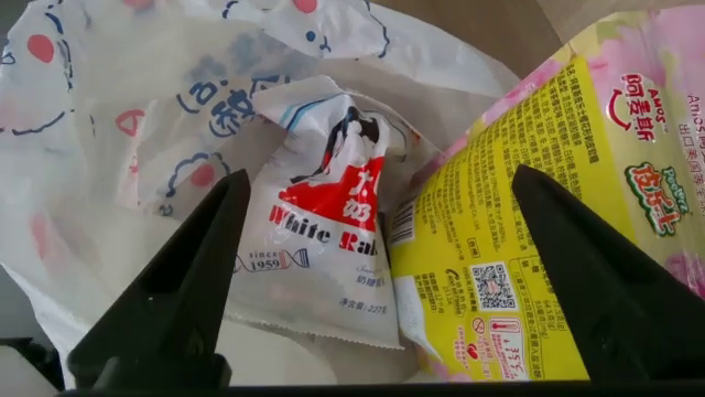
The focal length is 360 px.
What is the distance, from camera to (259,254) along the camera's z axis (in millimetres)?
203

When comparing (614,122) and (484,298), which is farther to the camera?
(484,298)

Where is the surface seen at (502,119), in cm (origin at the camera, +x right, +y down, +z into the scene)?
(8.0, -4.2, 18.8)

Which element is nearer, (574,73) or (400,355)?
(574,73)

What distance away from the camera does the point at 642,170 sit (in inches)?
5.36

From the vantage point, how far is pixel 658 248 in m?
0.130

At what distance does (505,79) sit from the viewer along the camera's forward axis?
0.210 meters

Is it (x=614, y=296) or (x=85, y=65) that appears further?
(x=85, y=65)

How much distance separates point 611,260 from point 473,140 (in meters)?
0.134

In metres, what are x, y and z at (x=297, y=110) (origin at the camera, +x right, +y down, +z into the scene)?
(-0.034, -0.056, 0.230)

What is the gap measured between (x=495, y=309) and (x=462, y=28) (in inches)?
12.51

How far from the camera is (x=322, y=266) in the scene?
0.204 metres

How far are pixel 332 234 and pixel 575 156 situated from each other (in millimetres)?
122

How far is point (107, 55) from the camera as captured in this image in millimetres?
167

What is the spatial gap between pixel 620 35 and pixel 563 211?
0.325 ft

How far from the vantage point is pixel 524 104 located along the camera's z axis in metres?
0.176

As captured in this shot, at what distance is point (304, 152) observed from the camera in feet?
0.760

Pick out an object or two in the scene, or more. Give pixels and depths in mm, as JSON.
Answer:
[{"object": "bag", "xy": [121, 143], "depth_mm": 184}, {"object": "pouch", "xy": [468, 226], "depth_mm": 190}]
